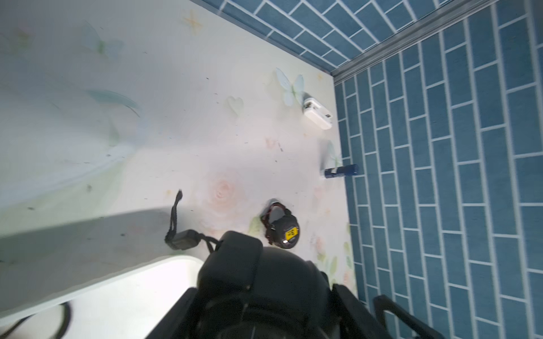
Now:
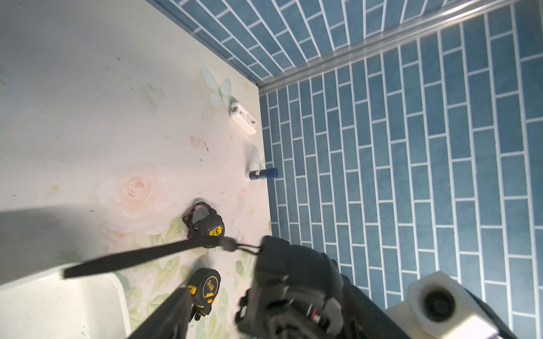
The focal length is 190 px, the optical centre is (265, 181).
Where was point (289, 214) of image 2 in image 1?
[372, 216]
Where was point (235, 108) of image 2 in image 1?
[308, 104]
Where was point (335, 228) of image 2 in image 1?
[440, 236]
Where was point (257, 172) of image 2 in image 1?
[333, 170]
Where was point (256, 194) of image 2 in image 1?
[332, 194]
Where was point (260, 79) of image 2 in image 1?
[335, 67]
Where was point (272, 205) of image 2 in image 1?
[350, 206]
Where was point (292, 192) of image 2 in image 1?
[376, 191]
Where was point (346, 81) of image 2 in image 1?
[457, 43]
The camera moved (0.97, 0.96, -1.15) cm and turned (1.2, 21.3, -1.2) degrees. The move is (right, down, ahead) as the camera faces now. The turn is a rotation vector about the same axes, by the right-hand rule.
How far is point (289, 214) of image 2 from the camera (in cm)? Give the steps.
In image 1: (372, 216)
Lens distortion: small
Corrected for the turn = (372, 216) rotated by (-1.2, -21.3, 1.2) degrees = (292, 217)
Parallax in x = 292 - 289 = 3 px, too small to triangulate
Depth ~ 68.7 cm
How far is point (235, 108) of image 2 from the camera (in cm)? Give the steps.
In image 1: (308, 104)
Lens distortion: small
Corrected for the turn = (308, 104) rotated by (-1.2, -21.3, 1.2) degrees = (238, 110)
Parallax in x = 238 - 235 = 3 px, too small to triangulate
Depth ~ 50.9 cm
